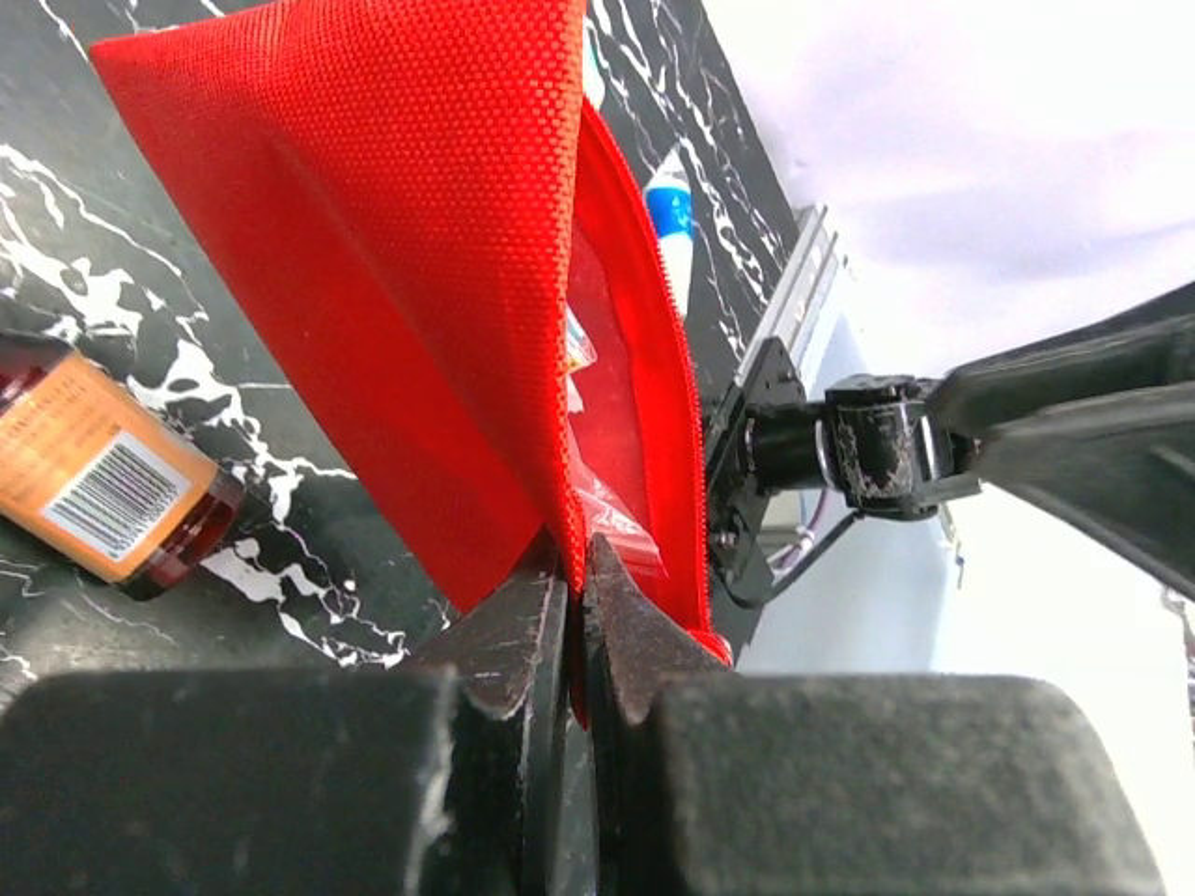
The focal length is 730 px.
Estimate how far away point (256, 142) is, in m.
0.111
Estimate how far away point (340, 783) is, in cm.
3.1
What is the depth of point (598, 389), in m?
0.177
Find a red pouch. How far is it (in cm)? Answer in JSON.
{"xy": [396, 176], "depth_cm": 9.6}
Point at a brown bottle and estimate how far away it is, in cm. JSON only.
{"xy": [98, 476], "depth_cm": 18.4}
